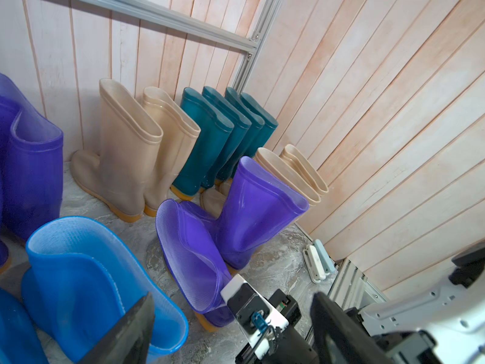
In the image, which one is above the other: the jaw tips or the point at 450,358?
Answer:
the jaw tips
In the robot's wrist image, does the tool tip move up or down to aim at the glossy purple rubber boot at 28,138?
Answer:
up
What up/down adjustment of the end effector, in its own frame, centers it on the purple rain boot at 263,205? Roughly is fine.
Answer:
down: 13 cm
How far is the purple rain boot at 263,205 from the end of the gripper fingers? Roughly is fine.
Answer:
31 cm
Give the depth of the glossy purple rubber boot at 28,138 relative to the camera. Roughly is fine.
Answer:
25 cm
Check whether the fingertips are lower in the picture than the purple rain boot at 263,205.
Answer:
yes
